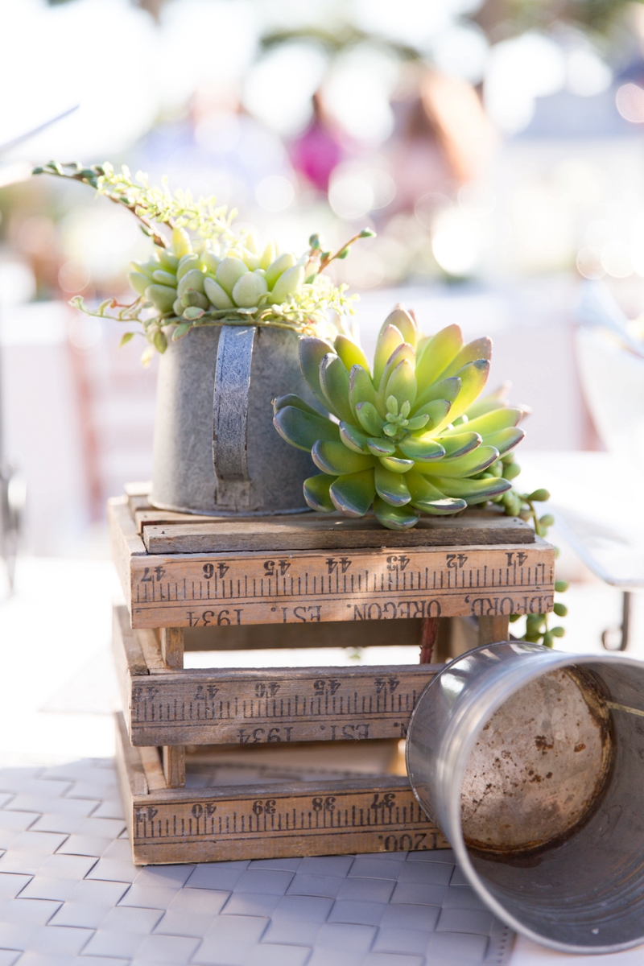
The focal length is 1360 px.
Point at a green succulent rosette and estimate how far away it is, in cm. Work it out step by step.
Location: (208, 266)
Edges: (34, 173), (352, 312)
Apparent span = √((352 - 34)² + (312 - 173)²) = 347 px
Actual span ≈ 15.5 cm
Depth = focal length × actual span / apparent span = 1360 × 15.5 / 347 = 60.7 cm
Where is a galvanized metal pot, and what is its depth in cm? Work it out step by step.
Location: (227, 424)
Edges: (223, 513), (231, 325)
Apparent span = √((231 - 223)² + (513 - 325)²) = 188 px
Actual span ≈ 8.3 cm
Depth = focal length × actual span / apparent span = 1360 × 8.3 / 188 = 60.0 cm
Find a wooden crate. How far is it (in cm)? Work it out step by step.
Location: (294, 702)
Edges: (124, 776), (522, 521)
Apparent span = √((522 - 124)² + (776 - 521)²) = 473 px
Actual span ≈ 20.0 cm
Depth = focal length × actual span / apparent span = 1360 × 20.0 / 473 = 57.5 cm
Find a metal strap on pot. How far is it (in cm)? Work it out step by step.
Location: (232, 414)
Edges: (230, 507), (233, 325)
Apparent span = √((233 - 230)² + (507 - 325)²) = 182 px
Actual span ≈ 7.7 cm
Depth = focal length × actual span / apparent span = 1360 × 7.7 / 182 = 57.5 cm
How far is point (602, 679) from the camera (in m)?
0.578
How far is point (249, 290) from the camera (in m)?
0.586
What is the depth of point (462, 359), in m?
0.591
